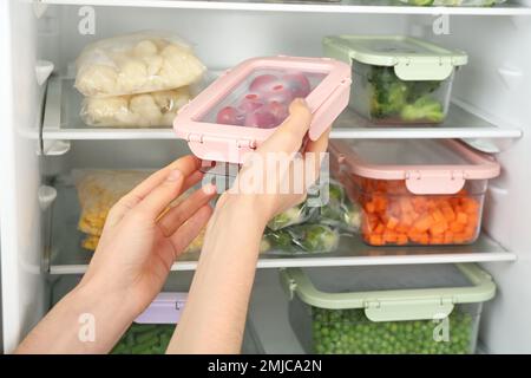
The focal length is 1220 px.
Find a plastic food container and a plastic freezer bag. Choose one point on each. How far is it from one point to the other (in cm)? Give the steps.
Plastic food container: pixel (387, 308), depth ≈ 130.7 cm
Plastic freezer bag: pixel (106, 197), depth ≈ 126.9 cm
Offset across the image ≈ 31.8 cm
Depth offset = 130.7 - 126.9 = 3.8 cm
Distance = √(offset across the image² + depth offset²) = √(31.8² + 3.8²) = 32.0 cm
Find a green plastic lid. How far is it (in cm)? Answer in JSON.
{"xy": [392, 289], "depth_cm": 134.0}
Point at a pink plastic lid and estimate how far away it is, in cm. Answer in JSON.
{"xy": [261, 104], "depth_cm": 110.3}
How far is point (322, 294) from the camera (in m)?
1.299
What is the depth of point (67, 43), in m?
1.381
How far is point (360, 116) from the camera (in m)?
1.299
